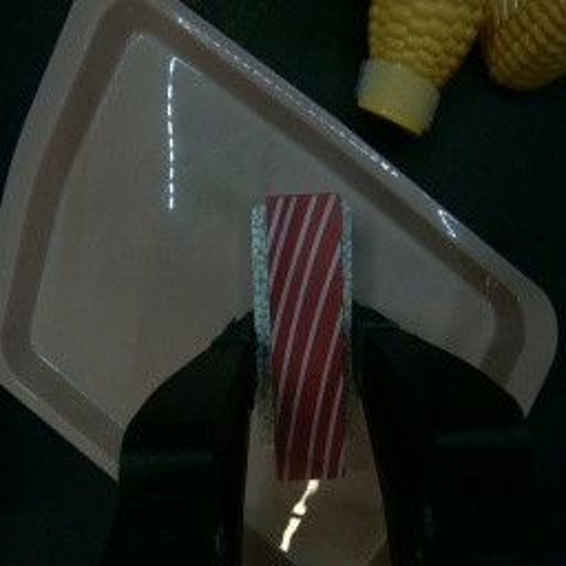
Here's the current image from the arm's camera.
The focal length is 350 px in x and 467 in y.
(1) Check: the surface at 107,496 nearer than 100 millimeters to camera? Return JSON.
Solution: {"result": false}
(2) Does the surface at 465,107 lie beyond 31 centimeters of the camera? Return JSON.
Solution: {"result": false}
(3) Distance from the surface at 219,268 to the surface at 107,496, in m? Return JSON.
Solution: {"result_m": 0.104}
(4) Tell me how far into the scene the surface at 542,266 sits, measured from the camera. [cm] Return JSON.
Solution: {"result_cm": 13.4}
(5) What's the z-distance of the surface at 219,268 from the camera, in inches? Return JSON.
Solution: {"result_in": 5.7}
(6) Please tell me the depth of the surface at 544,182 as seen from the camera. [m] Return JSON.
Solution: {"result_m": 0.131}
